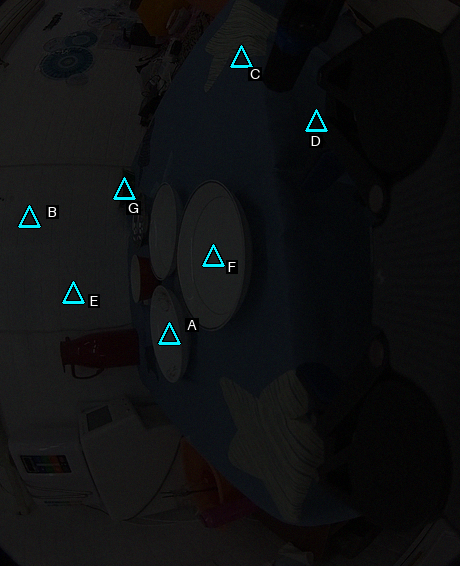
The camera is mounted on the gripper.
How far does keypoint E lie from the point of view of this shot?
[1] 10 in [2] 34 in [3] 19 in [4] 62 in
[2]
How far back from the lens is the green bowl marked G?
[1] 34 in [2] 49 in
[1]
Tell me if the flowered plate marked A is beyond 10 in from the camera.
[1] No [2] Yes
[2]
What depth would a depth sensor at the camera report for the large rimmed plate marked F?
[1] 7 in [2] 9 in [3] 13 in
[3]
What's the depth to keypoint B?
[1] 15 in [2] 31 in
[2]
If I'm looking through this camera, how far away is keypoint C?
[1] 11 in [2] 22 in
[1]
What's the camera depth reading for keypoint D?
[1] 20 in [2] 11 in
[2]
